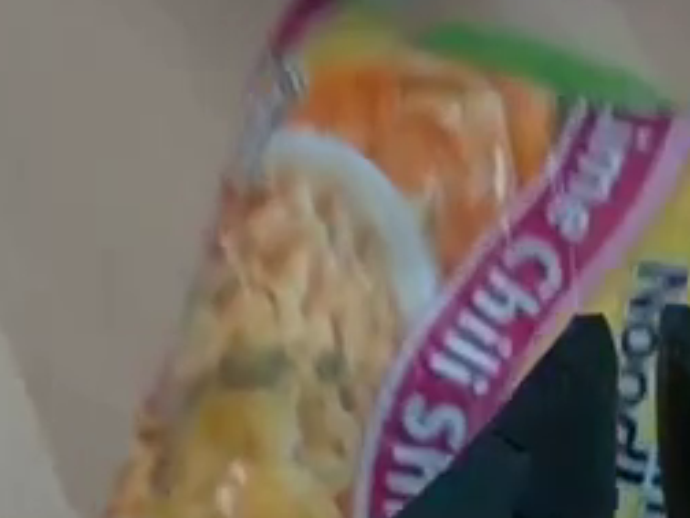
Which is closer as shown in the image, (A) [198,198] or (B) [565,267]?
(B) [565,267]

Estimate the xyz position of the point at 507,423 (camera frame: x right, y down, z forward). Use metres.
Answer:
(0.014, 0.014, 0.075)

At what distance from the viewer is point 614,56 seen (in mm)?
176

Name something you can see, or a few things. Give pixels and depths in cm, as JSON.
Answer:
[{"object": "packet", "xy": [455, 300], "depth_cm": 13.5}]

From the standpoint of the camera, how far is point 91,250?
0.627 ft

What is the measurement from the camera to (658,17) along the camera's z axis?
17.6cm

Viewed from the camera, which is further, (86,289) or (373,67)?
(86,289)

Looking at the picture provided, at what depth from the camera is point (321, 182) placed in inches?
5.80

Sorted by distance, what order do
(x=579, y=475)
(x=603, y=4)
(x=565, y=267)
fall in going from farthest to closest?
(x=603, y=4)
(x=565, y=267)
(x=579, y=475)

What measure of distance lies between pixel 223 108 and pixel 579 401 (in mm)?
131

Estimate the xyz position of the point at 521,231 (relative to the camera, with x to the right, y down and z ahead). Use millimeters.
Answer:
(27, -4, 134)

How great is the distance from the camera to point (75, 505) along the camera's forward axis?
7.16 inches

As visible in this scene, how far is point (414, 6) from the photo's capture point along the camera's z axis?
0.616ft

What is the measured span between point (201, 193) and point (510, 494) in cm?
13.6

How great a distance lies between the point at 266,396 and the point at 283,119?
46 mm

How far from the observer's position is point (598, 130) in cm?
13.5

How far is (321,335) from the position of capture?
0.14 metres

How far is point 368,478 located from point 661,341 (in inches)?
2.17
